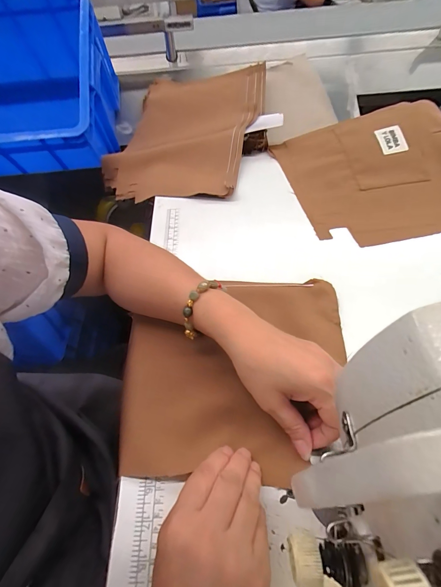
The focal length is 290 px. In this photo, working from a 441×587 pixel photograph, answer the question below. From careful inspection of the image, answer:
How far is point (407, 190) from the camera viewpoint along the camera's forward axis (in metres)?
0.485

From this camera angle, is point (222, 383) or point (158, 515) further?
point (222, 383)

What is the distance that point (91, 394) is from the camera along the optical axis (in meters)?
0.442

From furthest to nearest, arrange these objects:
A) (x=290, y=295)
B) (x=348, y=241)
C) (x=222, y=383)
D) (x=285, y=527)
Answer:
(x=348, y=241)
(x=290, y=295)
(x=222, y=383)
(x=285, y=527)

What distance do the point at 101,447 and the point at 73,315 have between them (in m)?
0.486

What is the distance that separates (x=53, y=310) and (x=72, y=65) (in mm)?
583

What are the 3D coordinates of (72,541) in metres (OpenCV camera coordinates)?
(-0.200, 0.334, 0.375)

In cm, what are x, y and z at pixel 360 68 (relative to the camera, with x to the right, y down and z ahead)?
(35.4, -56.9, 77.4)

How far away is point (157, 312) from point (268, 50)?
833 mm

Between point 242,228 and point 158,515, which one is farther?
point 242,228

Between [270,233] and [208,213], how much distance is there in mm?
110

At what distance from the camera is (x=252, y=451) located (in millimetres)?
266

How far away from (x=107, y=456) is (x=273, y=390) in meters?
0.265

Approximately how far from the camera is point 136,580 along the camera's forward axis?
217 mm

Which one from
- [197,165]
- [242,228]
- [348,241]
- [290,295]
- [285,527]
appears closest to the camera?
[285,527]

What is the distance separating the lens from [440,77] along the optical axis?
0.785 metres

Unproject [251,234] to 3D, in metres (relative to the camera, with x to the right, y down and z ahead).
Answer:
(0.052, -0.096, 0.489)

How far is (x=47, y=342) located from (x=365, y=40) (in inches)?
43.69

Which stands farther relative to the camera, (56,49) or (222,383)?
(56,49)

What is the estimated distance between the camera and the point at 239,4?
1.633 metres

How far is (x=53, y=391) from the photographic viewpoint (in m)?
0.444

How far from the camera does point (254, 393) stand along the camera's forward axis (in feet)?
0.861

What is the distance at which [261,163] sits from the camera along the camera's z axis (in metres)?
0.573
